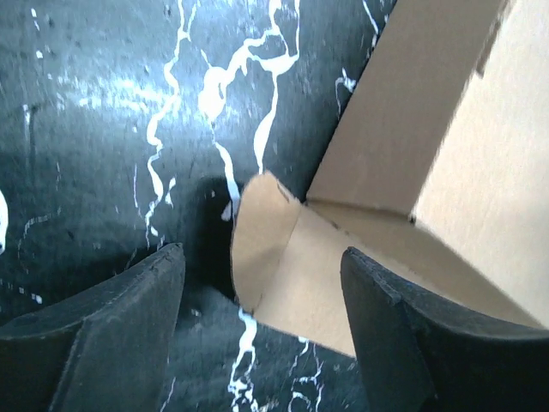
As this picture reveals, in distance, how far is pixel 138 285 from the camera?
99 millimetres

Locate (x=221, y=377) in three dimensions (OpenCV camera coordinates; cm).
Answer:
(-2.4, 7.9, 17.0)

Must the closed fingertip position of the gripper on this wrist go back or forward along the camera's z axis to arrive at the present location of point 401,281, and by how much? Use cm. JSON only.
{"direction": "back", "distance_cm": 4.5}

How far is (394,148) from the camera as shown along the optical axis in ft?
0.489

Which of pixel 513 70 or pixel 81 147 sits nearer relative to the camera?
pixel 81 147

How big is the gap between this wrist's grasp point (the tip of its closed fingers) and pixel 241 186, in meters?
0.032

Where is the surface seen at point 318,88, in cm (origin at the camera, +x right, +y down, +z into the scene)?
(2.1, -5.6, 17.8)

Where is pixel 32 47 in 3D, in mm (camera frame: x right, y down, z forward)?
(-78, -51, 116)

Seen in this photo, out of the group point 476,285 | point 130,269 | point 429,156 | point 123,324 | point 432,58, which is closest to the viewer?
point 123,324

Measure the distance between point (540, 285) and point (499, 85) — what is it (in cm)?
10.7

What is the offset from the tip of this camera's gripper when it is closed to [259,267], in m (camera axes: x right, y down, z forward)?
(-0.001, 0.009, 0.022)

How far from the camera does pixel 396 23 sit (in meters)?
0.189

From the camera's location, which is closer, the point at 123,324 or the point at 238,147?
the point at 123,324

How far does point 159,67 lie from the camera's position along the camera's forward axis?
0.138 m

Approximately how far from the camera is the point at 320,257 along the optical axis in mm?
190

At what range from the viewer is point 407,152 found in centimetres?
14.2

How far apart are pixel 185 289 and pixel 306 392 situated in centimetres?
9.7

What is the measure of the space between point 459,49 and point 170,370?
0.177 metres

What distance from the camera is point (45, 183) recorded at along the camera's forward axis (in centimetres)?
12.3

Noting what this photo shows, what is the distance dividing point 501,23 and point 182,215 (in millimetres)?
144

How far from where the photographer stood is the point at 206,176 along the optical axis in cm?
15.3

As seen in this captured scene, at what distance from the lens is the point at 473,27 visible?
5.80 inches

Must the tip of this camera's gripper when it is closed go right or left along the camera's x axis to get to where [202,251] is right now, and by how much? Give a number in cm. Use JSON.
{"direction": "left", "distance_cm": 2.5}

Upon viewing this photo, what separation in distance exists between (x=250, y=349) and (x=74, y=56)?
14.2cm

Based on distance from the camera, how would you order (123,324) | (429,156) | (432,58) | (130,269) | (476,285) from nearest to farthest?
(123,324) → (130,269) → (429,156) → (432,58) → (476,285)

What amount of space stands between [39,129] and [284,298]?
0.407ft

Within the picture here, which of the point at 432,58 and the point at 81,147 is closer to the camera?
the point at 81,147
